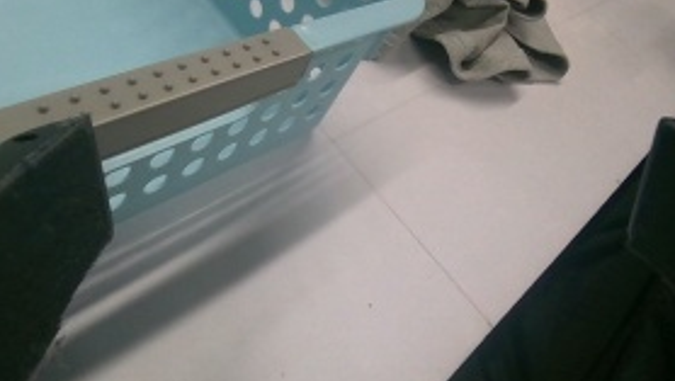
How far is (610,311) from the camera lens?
28.1 centimetres

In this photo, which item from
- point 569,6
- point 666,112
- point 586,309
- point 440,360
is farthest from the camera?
point 569,6

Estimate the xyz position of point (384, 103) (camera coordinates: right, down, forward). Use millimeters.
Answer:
(24, -45, 271)

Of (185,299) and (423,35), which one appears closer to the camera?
(185,299)

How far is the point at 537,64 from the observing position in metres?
0.343

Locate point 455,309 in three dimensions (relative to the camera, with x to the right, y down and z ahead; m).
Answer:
(0.048, 0.049, 0.218)

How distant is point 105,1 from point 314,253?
14.9 centimetres

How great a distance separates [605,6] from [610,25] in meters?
0.029

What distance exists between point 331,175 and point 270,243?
1.80 inches

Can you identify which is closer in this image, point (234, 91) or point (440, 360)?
point (234, 91)

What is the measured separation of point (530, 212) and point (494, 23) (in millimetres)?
115

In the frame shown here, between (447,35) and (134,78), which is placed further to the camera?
(447,35)

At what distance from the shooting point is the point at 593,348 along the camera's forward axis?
0.884ft

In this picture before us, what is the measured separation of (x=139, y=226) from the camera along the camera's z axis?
0.185 meters

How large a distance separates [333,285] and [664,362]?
0.180 metres

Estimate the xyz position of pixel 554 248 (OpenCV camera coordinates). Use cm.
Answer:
(10.7, 2.9, 26.0)

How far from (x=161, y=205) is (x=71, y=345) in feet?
0.184

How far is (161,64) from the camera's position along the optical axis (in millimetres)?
121

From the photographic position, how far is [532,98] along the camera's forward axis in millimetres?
327

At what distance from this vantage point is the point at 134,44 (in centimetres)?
22.8

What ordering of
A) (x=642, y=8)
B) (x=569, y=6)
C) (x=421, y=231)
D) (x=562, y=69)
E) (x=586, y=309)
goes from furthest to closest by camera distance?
(x=642, y=8) → (x=569, y=6) → (x=562, y=69) → (x=586, y=309) → (x=421, y=231)

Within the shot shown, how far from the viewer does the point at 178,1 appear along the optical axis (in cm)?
25.2

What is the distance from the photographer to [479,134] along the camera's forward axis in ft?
0.941
